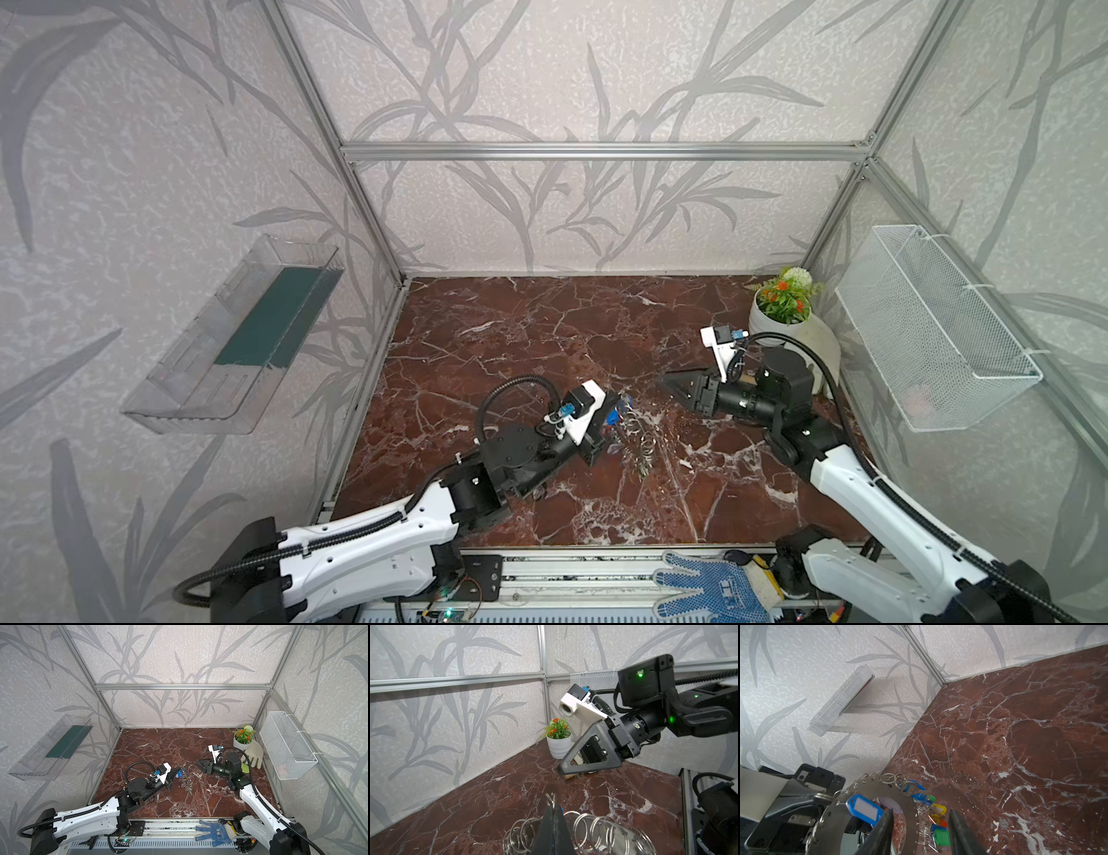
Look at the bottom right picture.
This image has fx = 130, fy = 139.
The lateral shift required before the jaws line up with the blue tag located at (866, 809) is fifty-three millimetres to the left.
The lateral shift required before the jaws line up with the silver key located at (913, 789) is six millimetres to the left.
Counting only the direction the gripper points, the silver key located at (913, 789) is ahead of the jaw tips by fifty-three millimetres.
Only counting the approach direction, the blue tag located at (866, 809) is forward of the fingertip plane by twenty-eight millimetres.
